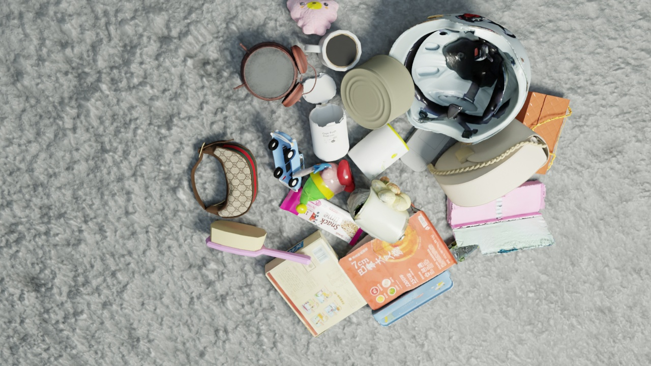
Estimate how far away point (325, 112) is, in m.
0.927
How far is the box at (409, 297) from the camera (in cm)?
112.1
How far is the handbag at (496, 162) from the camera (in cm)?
95.8
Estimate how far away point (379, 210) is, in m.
0.926
